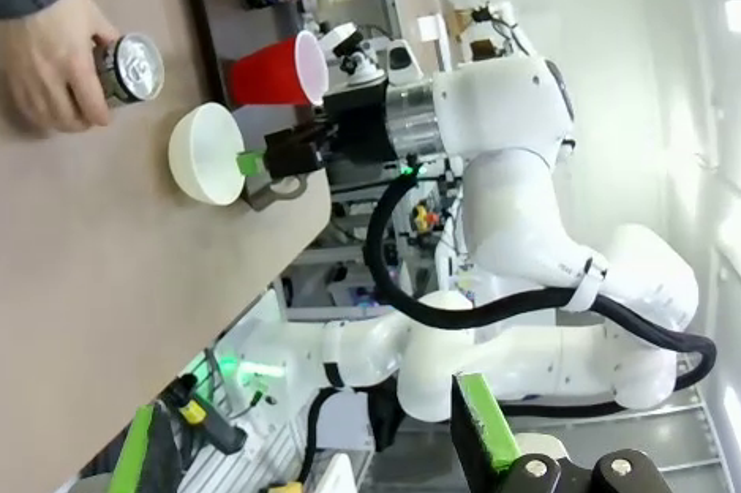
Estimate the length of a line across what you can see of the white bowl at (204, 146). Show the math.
Actual size ≈ 10.6 cm
Edges: (206, 103), (206, 203)
Size in pixels = 203 - 103 = 100 px
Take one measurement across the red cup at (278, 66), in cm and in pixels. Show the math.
Actual size ≈ 7.9 cm
Edges: (278, 42), (279, 103)
Size in pixels = √((279 - 278)² + (103 - 42)²) = 61 px
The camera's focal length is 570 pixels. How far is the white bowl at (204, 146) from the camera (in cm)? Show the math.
Distance from the camera = focal length · actual size / size in pixels = 570 · 10.6 / 100 = 60.4 cm
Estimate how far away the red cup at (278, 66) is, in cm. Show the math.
Distance from the camera = focal length · actual size / size in pixels = 570 · 7.9 / 61 = 73.8 cm
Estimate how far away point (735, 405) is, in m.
2.664
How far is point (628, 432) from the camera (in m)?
3.112
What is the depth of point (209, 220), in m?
0.687
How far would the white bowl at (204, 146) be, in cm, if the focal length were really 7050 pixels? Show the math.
Distance from the camera = focal length · actual size / size in pixels = 7050 · 10.6 / 100 = 747.3 cm
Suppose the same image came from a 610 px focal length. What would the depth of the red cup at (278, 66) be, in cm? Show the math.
Distance from the camera = focal length · actual size / size in pixels = 610 · 7.9 / 61 = 79.0 cm
